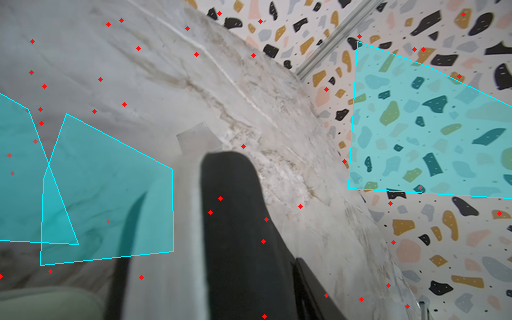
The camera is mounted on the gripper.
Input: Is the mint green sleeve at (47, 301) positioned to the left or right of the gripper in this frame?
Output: Left
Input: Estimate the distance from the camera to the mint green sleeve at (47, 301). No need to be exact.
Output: Approx. 0.07 metres
